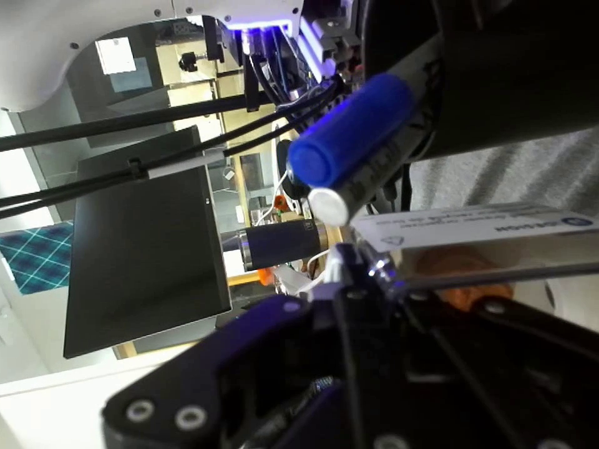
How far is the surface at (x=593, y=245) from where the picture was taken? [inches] 5.8 in.
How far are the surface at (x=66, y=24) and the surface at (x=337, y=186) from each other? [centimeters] 47.6 cm.
